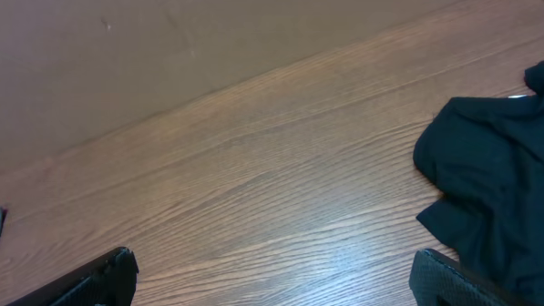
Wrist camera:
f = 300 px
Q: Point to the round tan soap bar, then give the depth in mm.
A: I don't see the round tan soap bar anywhere in the frame.
Q: Locate a black cloth with one point.
A: (495, 193)
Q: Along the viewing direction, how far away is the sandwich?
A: I can't tell, because I don't see any sandwich.
